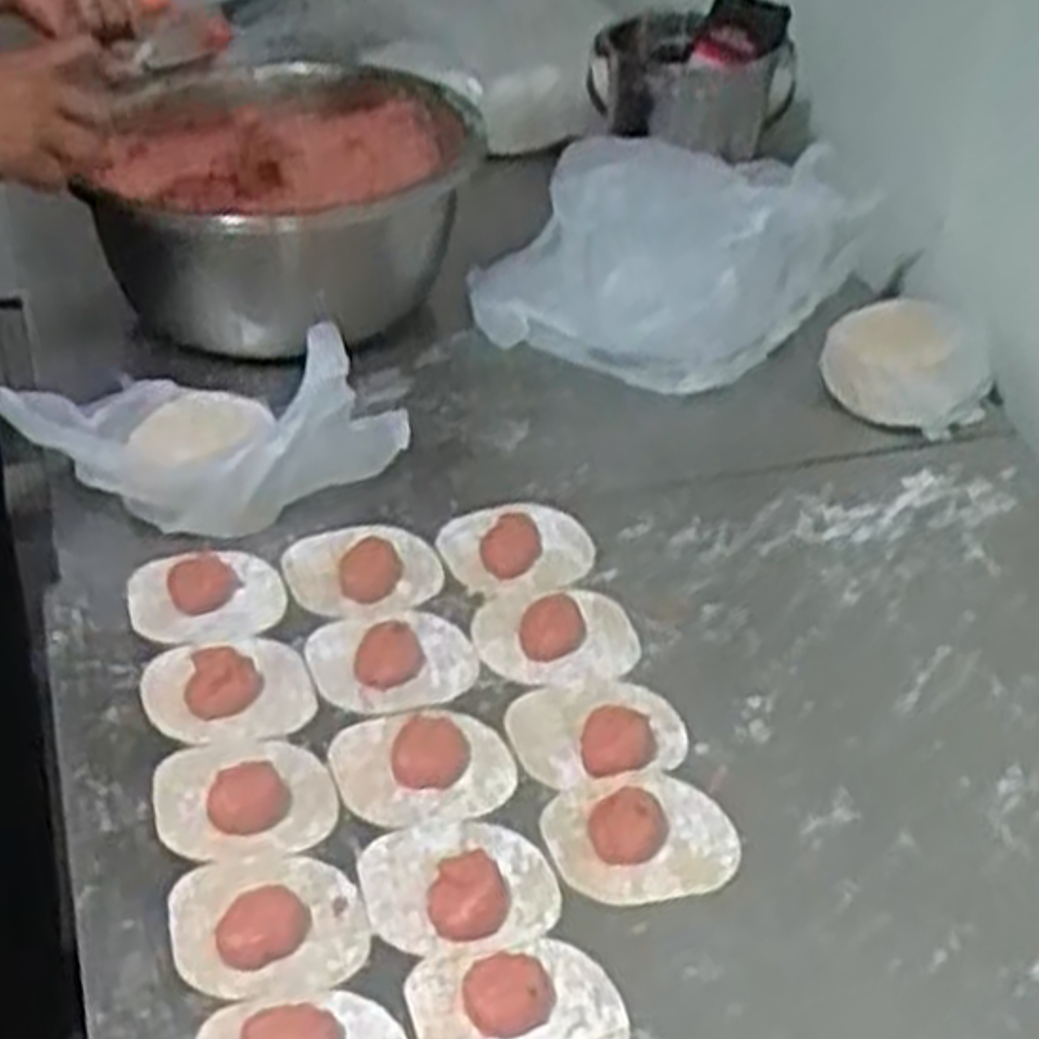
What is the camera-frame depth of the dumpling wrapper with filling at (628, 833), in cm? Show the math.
Edge pixels: (543, 841), (740, 841)
True span parallel to the image plane ≈ 9.2 cm
Span in the image = 740 - 543 = 197 px
Focal length ≈ 1500 px
Distance = focal length × true span / span in the image = 1500 × 9.2 / 197 = 70.1 cm
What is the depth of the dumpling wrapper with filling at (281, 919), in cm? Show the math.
Edge pixels: (168, 930), (371, 930)
True span parallel to the image plane ≈ 9.0 cm
Span in the image = 371 - 168 = 203 px
Distance = focal length × true span / span in the image = 1500 × 9.0 / 203 = 66.5 cm
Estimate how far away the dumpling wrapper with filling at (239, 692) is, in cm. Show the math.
Edge pixels: (140, 700), (312, 681)
True span parallel to the image plane ≈ 9.0 cm
Span in the image = √((312 - 140)² + (700 - 681)²) = 173 px
Distance = focal length × true span / span in the image = 1500 × 9.0 / 173 = 78.0 cm
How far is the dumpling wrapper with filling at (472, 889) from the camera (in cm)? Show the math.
Edge pixels: (364, 904), (554, 871)
True span parallel to the image plane ≈ 8.7 cm
Span in the image = √((554 - 364)² + (904 - 871)²) = 193 px
Distance = focal length × true span / span in the image = 1500 × 8.7 / 193 = 67.6 cm
